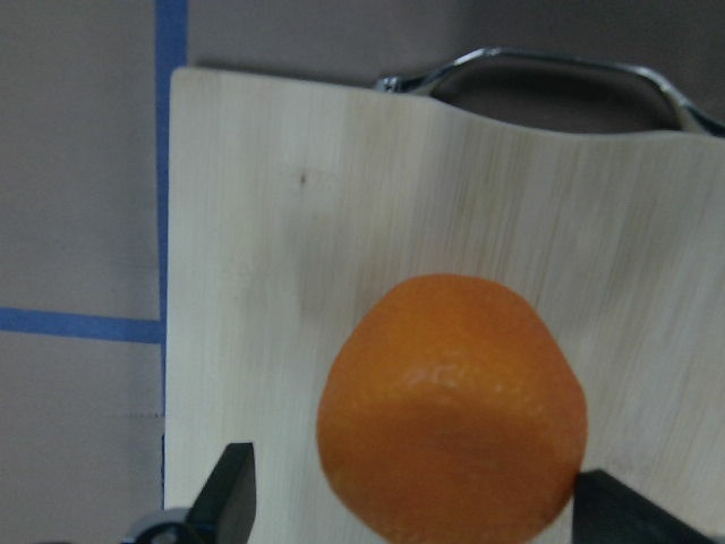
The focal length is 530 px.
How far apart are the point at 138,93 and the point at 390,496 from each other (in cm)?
13.1

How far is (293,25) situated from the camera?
5.74 inches

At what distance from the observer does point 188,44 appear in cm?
14.7

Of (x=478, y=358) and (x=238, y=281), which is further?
(x=238, y=281)

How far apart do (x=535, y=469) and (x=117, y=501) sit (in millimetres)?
173

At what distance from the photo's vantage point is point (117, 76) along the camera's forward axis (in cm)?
15.2

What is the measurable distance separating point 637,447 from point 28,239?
0.220 metres

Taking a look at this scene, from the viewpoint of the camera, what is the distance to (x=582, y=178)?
0.154 metres

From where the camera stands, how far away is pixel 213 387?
0.180m

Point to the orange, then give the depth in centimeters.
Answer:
(454, 409), 11.4 centimeters

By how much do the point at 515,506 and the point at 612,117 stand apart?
0.110m

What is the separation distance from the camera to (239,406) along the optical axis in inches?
7.19

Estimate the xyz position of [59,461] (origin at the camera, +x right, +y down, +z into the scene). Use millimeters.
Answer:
(-119, 73, 204)

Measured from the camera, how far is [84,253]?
173 millimetres

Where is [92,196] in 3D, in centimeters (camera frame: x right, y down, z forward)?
(-8.6, -2.4, 16.5)

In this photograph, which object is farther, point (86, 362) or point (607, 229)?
point (86, 362)

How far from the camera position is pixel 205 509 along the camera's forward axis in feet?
0.369

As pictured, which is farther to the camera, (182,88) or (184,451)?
(184,451)
